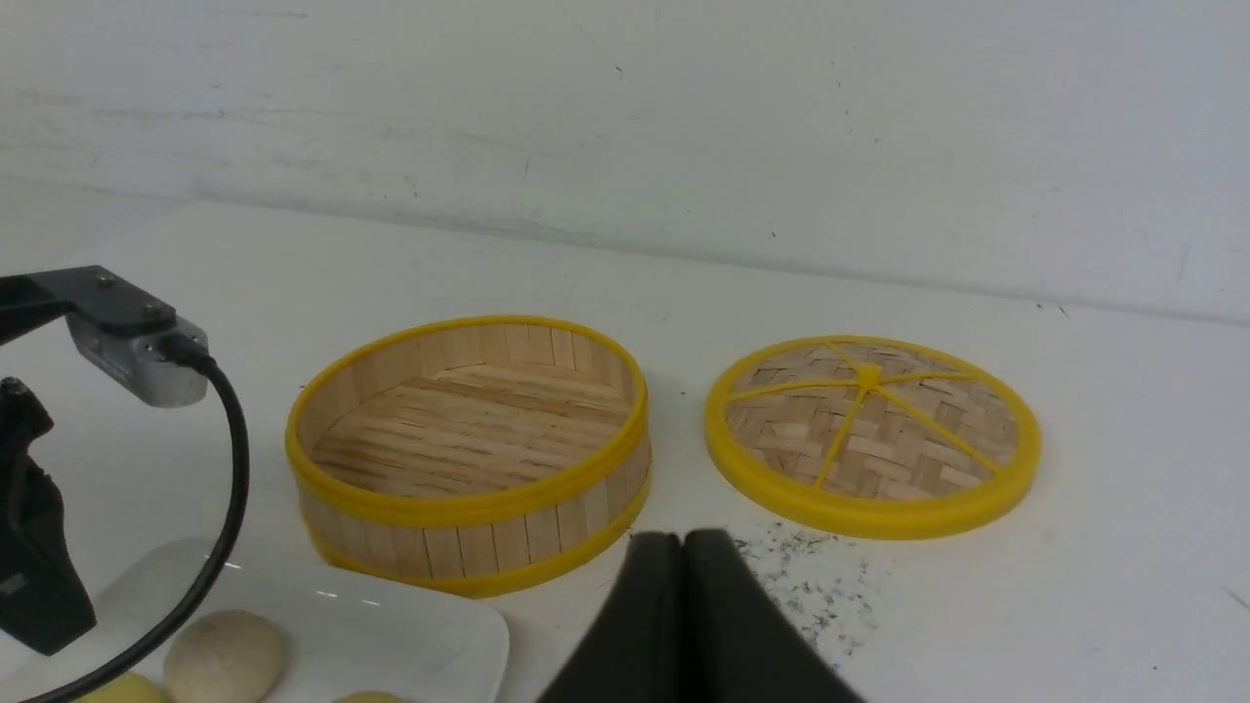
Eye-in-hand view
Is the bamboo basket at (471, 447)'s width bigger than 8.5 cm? Yes.
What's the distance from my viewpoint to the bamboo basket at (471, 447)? ~55.5 cm.
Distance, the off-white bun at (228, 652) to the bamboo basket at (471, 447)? ~18.5 cm.
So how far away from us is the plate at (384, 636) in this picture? ~46.0 cm.
